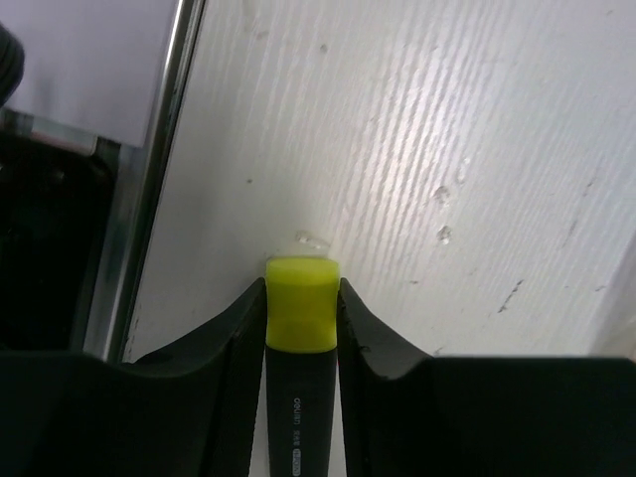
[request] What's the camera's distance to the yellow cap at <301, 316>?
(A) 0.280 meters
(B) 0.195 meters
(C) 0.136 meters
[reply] C
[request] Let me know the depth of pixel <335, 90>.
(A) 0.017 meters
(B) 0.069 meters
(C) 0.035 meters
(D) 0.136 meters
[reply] D
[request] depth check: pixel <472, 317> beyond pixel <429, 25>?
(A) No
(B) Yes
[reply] B
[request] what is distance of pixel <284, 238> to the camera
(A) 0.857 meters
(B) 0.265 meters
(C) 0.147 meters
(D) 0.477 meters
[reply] C
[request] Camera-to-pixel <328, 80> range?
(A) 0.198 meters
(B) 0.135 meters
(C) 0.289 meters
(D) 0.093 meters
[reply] B
